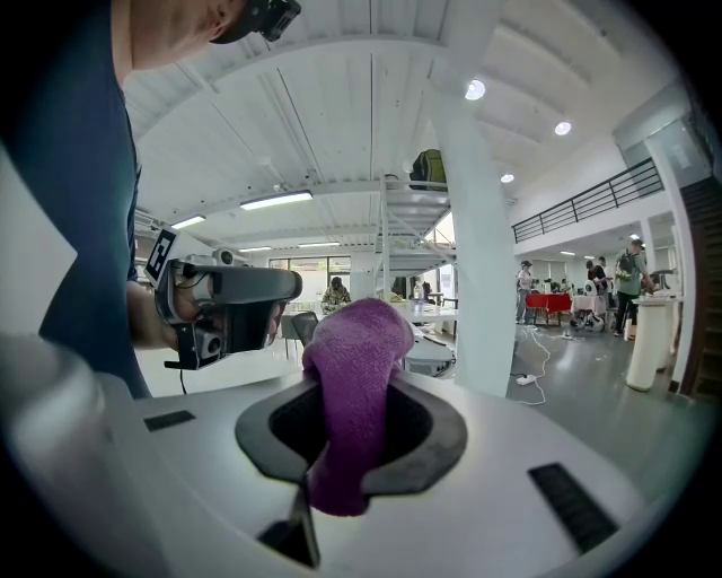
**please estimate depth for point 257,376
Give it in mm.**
I'd estimate 2039 millimetres.

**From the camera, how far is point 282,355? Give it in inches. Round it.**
It's about 114 inches away.

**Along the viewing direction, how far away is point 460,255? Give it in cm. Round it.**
About 88 centimetres from the camera.

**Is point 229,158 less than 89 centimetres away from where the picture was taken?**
No

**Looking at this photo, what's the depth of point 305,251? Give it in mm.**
Approximately 5154 millimetres.

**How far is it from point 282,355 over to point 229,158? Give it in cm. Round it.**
Estimated: 322 centimetres.

